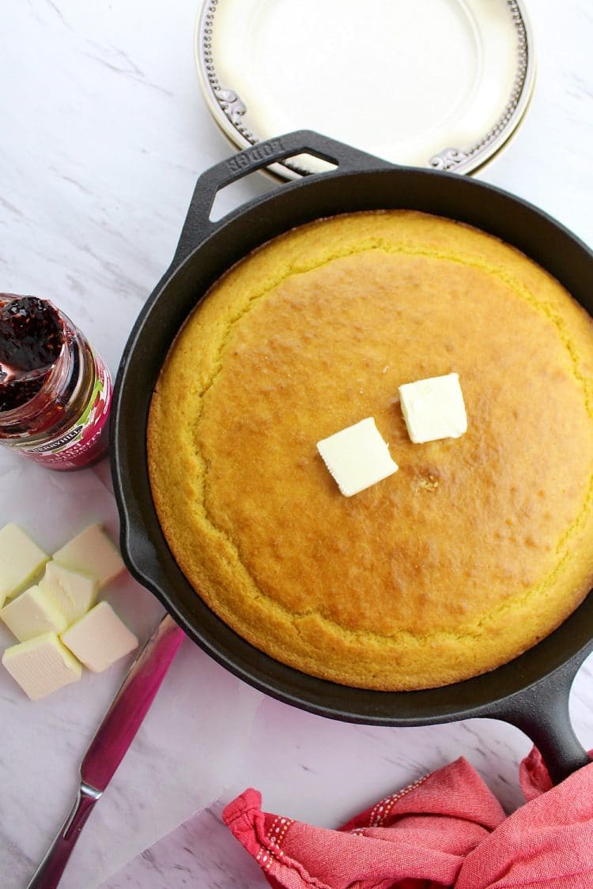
The depth at the jar label located at <81, 431> is 594 millimeters.
Measured from the camera, the closer of the skillet helper handle located at <257, 162> and point <251, 40> is the skillet helper handle located at <257, 162>.
Relative to the camera, the square butter pat located at <356, 457> sits at a depth of 509 millimeters.
In this image, the depth of point <589, 202> is roughly 670 millimeters.
By my estimate, point <398, 457> is 520 millimeters from the camera.
